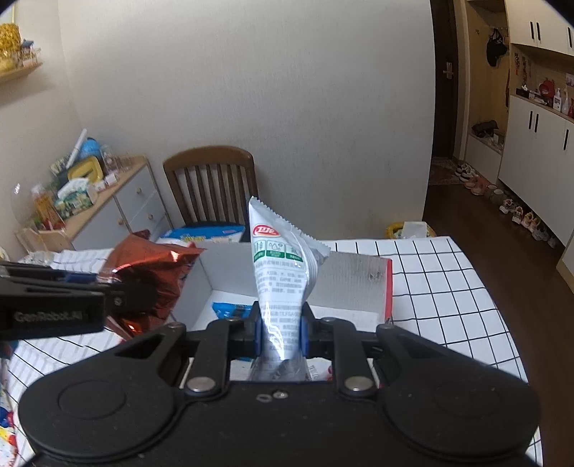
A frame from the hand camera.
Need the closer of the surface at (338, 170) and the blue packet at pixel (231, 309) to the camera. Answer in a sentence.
Of the blue packet at pixel (231, 309) and the surface at (338, 170), the one nearer the lens is the blue packet at pixel (231, 309).

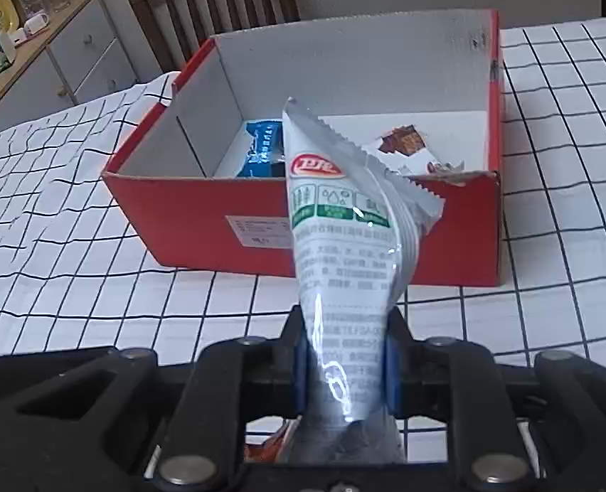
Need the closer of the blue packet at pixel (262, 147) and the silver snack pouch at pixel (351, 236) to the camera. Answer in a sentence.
Of the silver snack pouch at pixel (351, 236) and the blue packet at pixel (262, 147), the one nearer the lens is the silver snack pouch.

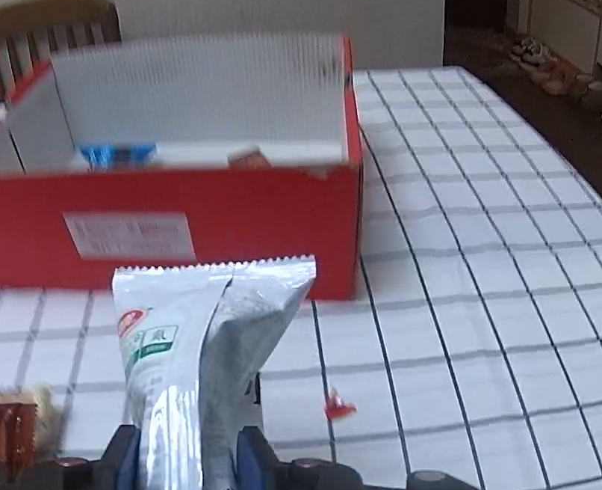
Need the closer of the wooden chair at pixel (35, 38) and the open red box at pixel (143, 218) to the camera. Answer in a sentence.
Of the open red box at pixel (143, 218) and the wooden chair at pixel (35, 38), the one nearer the lens is the open red box.

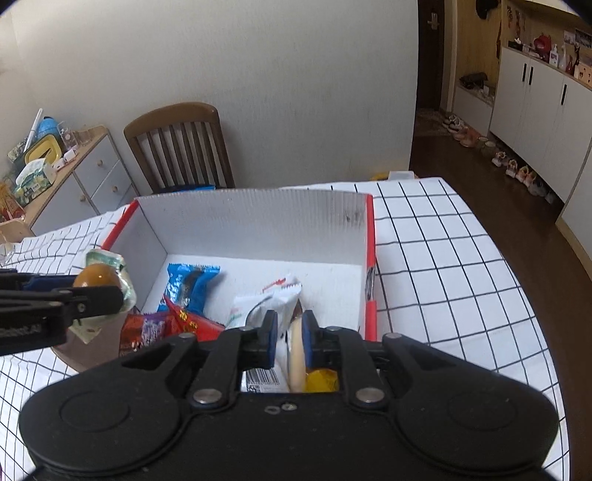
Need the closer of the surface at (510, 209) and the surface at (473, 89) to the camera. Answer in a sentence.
Of the surface at (473, 89) and the surface at (510, 209), the one nearer the lens is the surface at (510, 209).

